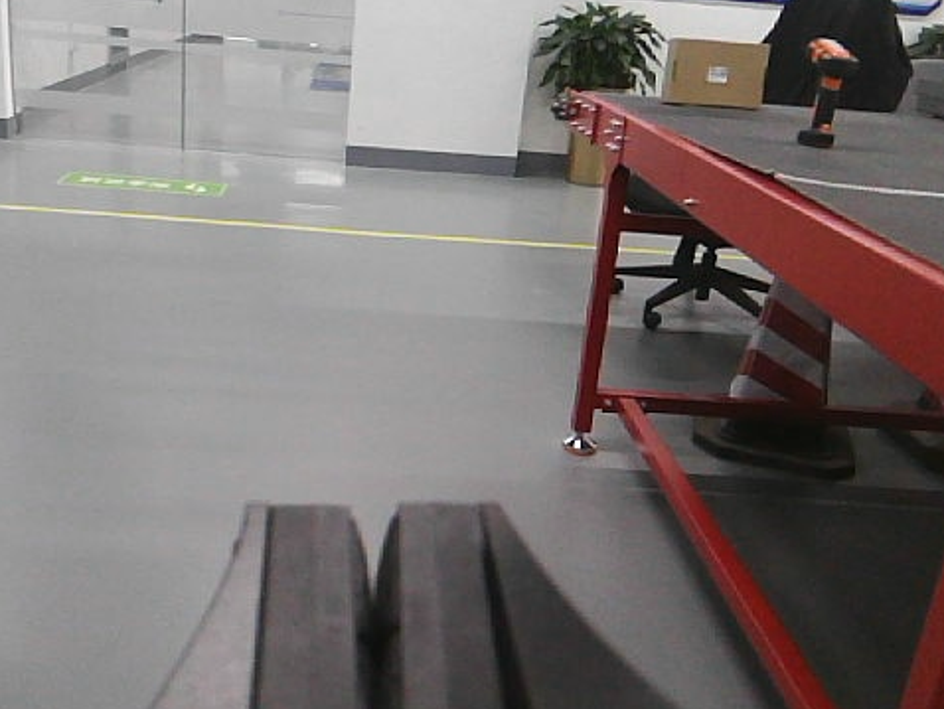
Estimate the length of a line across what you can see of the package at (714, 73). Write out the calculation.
Physical size ~ 23.2 cm
Opposite edges: (664, 70), (762, 76)
Size in pixels = sqrt((762 - 664)**2 + (76 - 70)**2) = 98 px
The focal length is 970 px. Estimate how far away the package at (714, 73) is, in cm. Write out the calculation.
Depth = focal length * physical size / size in pixels = 970 * 23.2 / 98 = 229.6 cm
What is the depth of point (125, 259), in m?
3.39
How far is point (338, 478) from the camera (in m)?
2.02
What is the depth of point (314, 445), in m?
2.16
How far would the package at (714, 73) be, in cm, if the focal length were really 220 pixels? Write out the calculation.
Depth = focal length * physical size / size in pixels = 220 * 23.2 / 98 = 52.1 cm
